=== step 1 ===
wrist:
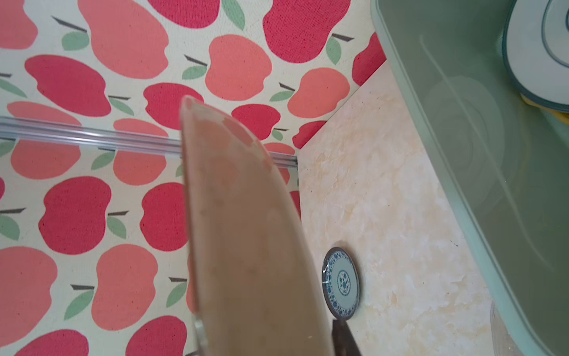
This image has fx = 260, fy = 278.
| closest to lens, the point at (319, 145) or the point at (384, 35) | the point at (384, 35) |
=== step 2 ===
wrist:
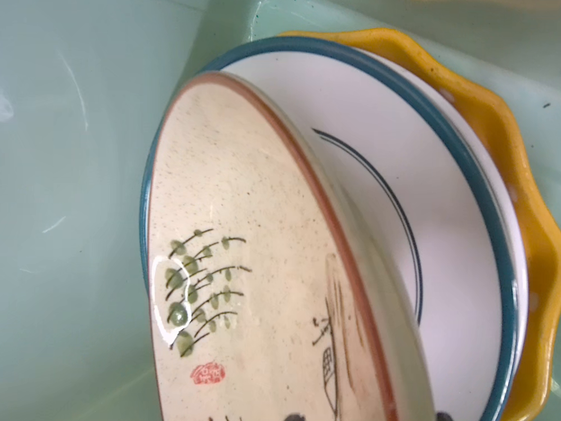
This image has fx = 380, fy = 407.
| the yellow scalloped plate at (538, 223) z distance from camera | 11 centimeters |
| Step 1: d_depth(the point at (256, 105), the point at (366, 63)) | 14 centimeters |
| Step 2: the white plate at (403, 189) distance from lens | 11 centimeters |
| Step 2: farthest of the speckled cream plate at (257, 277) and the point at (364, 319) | the speckled cream plate at (257, 277) |
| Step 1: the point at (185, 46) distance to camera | 54 centimeters |
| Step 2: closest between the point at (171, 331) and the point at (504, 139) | the point at (504, 139) |
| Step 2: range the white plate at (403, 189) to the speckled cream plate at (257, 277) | 8 centimeters |
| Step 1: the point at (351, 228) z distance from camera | 60 centimeters |
